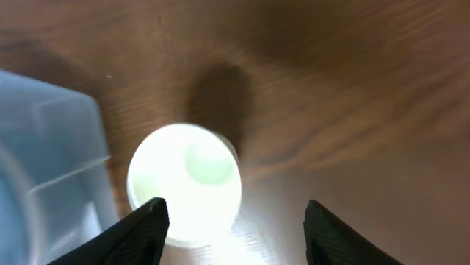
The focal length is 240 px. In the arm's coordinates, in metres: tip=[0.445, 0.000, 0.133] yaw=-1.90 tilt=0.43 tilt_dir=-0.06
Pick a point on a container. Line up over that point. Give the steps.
Container: pixel (57, 209)
Where the gripper would land: (250, 165)
Gap right in the image ~ -0.152 m
Gap up in the image ~ -0.032 m
Image right, in the arm's axes = (cos(yaw), sin(yaw)) = (cos(-1.90), sin(-1.90)) = (-0.323, -0.946)
Image up, in the arm's axes = (-sin(yaw), cos(yaw)) = (0.946, -0.323)
Move = gap right * image right + gap up * image up = -0.152 * (-0.323, -0.946) + (-0.032) * (0.946, -0.323) = (0.019, 0.154) m
Target = tip + move = (0.445, 0.000) + (0.019, 0.154) = (0.464, 0.154) m
Length of the move = sqrt(0.019**2 + 0.154**2) = 0.155 m
Lined up to begin with (within 0.02 m)? 0.155 >= 0.02, so no
